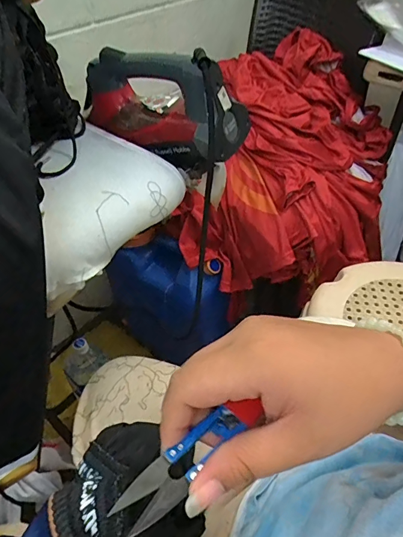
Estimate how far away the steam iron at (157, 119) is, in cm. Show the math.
Opposite edges: (88, 63), (243, 142)
True size across the view ~ 25.6 cm
Size in pixels = sqrt((243 - 88)**2 + (142 - 63)**2) = 174 px
Focal length ~ 400 px
Distance from the camera = focal length * true size / size in pixels = 400 * 25.6 / 174 = 58.9 cm
